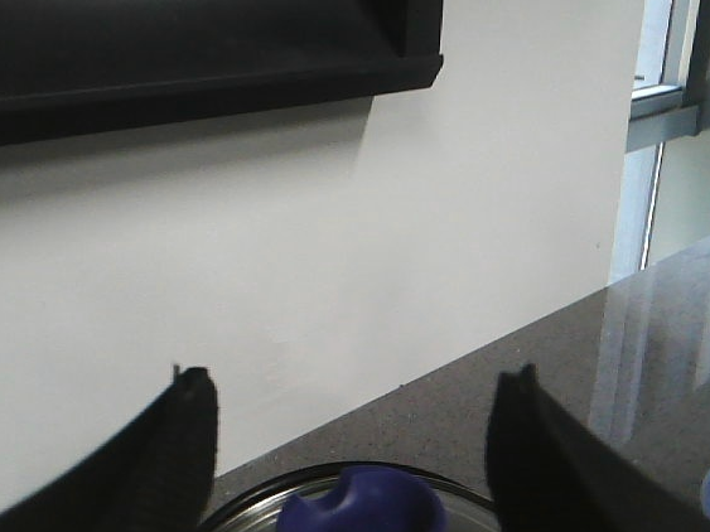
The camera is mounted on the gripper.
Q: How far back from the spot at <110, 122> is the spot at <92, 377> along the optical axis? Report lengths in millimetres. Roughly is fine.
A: 108
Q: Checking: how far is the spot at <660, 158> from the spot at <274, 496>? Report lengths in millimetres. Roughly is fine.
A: 1571
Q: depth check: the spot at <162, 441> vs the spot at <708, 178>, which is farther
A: spot at <708, 178>
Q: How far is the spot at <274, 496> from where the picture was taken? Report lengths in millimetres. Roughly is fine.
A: 307
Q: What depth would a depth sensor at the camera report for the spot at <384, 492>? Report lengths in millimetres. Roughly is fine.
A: 250
